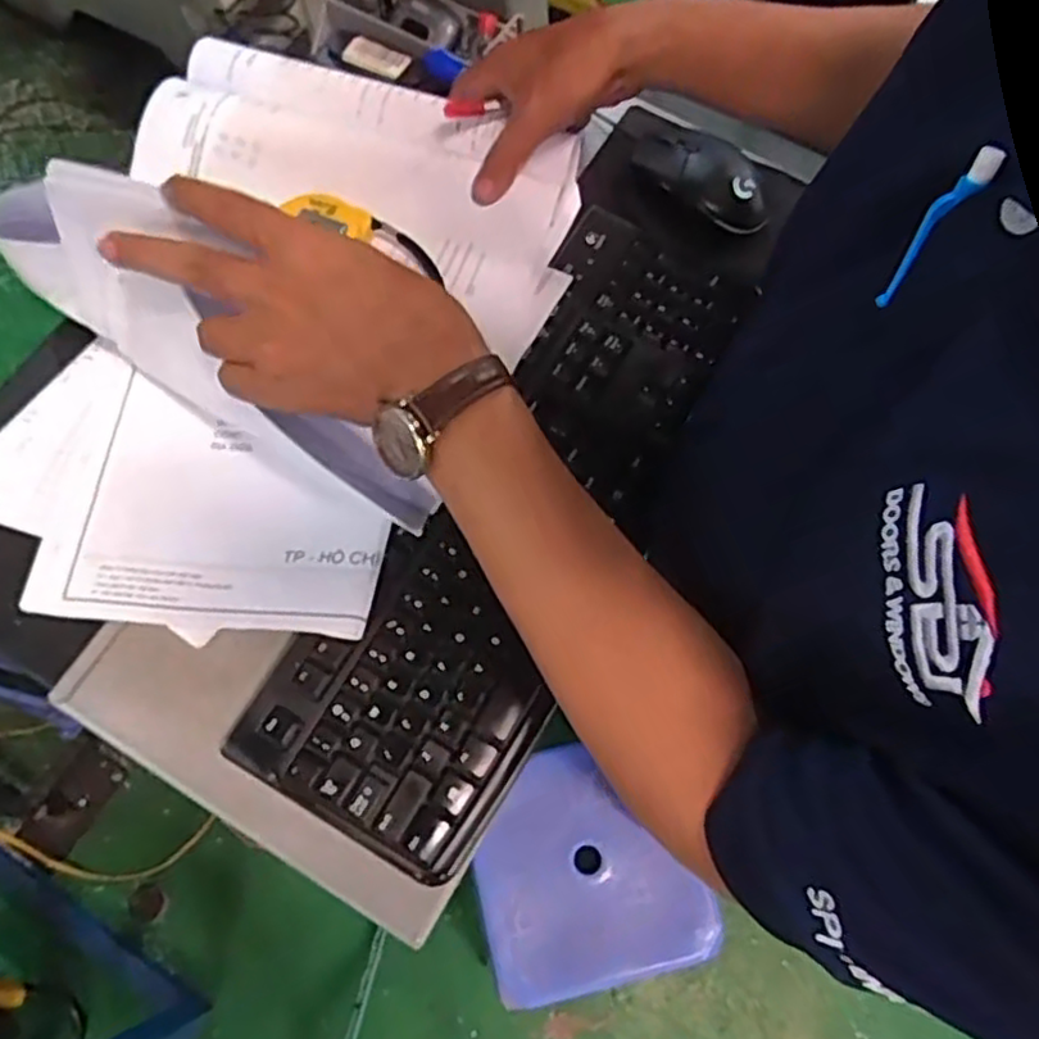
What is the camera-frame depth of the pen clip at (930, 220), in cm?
24.8
